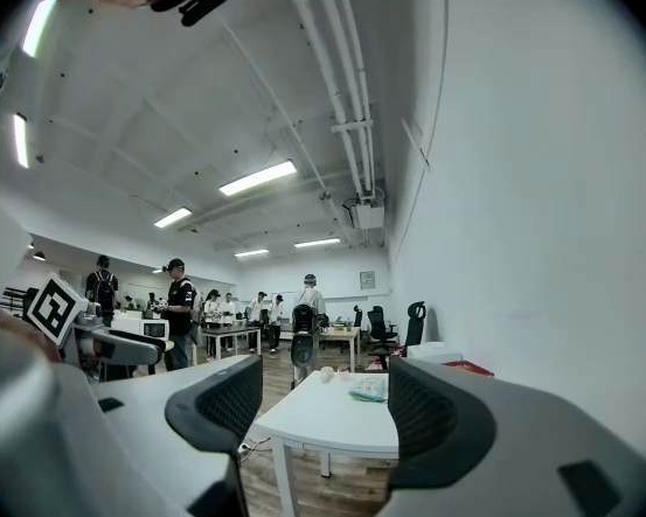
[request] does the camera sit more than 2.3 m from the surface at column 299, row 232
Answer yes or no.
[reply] yes
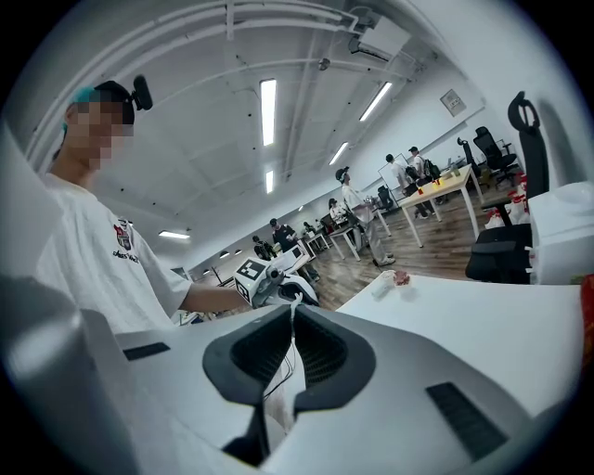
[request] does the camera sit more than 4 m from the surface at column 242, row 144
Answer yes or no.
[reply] no
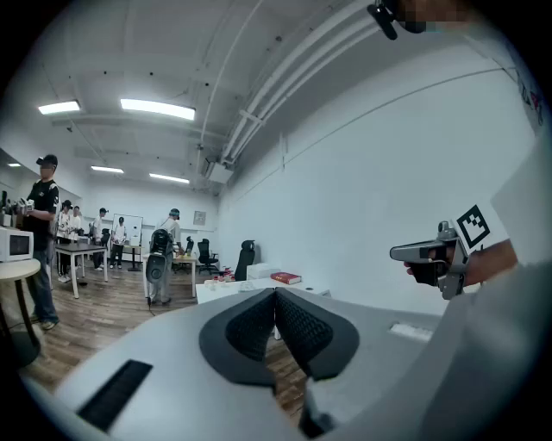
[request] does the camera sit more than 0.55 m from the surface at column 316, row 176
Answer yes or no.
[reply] yes
